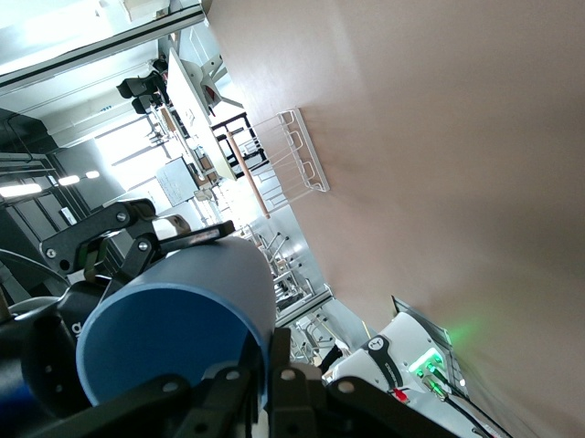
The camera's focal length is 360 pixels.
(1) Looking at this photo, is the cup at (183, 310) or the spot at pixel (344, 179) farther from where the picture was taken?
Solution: spot at pixel (344, 179)
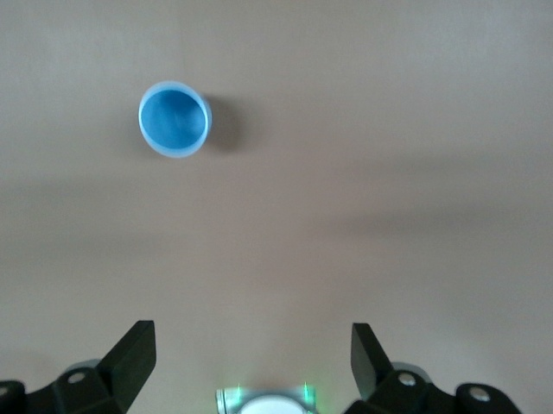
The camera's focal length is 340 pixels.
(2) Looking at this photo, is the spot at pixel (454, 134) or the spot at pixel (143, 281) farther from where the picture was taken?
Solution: spot at pixel (143, 281)
